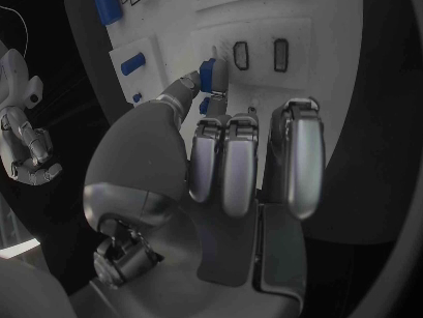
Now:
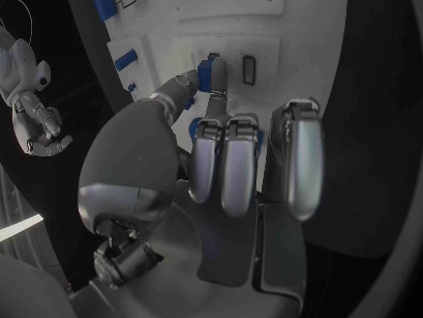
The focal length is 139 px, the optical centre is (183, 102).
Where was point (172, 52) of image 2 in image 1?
[187, 50]
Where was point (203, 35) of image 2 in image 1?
[227, 24]
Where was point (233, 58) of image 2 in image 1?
[262, 44]
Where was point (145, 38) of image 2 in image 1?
[155, 39]
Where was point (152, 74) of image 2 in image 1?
[162, 78]
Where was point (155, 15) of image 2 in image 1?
[168, 10]
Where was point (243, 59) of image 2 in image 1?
[274, 44]
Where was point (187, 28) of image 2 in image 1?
[207, 19]
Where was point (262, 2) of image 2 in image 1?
out of view
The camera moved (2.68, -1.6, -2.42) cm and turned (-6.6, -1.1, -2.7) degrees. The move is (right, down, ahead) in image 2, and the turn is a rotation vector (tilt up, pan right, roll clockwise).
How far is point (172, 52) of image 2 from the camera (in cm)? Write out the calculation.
Same point in image 1: (187, 50)
Lens distortion: too large to triangulate
Depth ~ 18.7 cm
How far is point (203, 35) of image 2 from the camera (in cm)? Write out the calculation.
Same point in image 1: (227, 24)
Lens distortion: too large to triangulate
Depth ~ 13.6 cm
